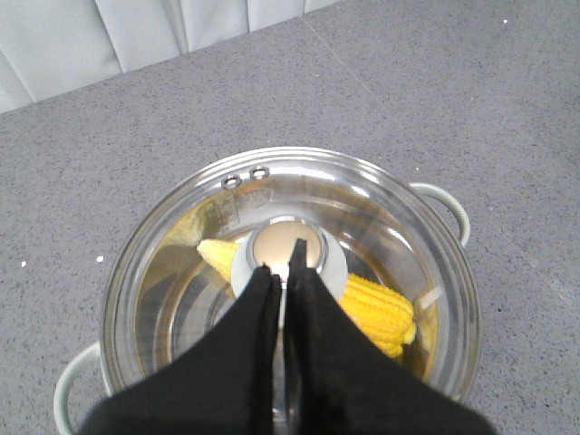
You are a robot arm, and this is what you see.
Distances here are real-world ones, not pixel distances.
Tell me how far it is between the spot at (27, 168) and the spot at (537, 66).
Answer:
About 26.6 in
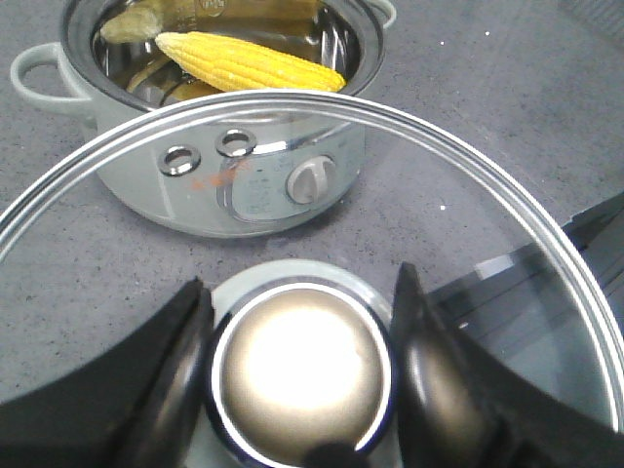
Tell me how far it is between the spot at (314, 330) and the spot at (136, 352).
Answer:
About 1.6 in
